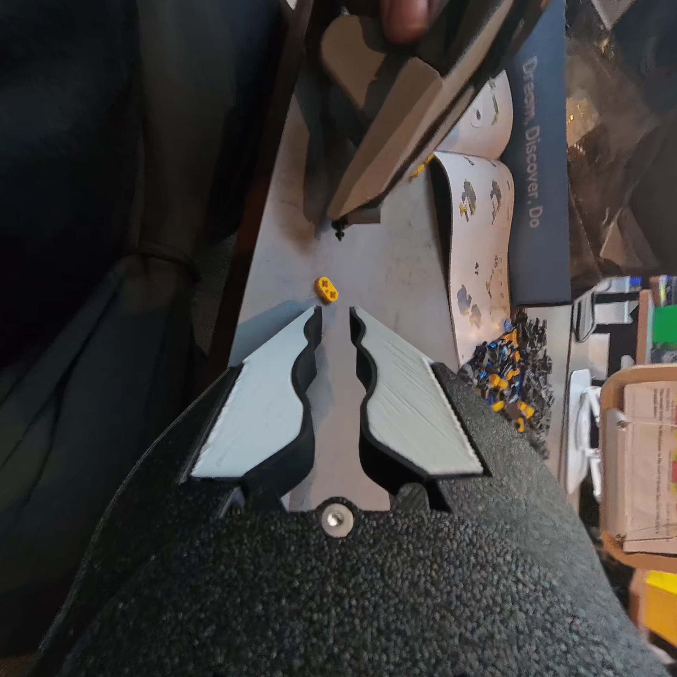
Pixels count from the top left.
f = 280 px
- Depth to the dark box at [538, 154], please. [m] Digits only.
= 0.278
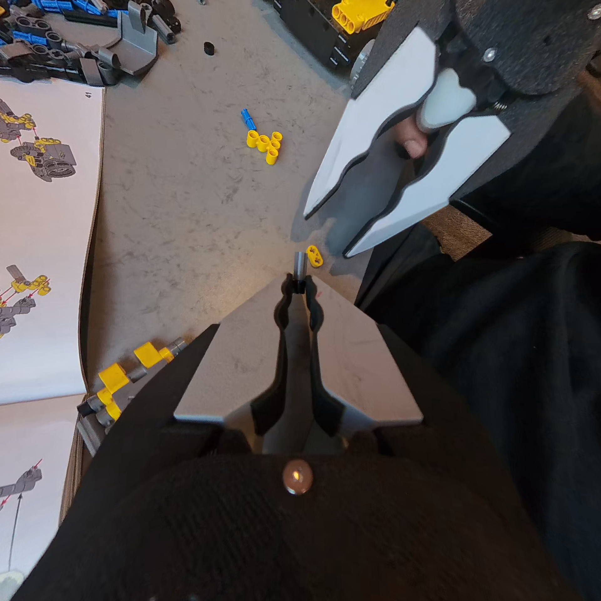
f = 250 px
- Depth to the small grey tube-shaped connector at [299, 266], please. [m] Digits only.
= 0.144
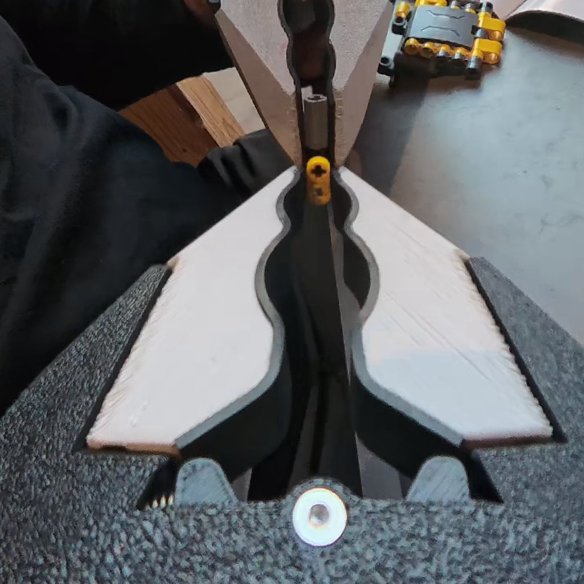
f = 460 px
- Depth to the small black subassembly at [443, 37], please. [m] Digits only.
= 0.211
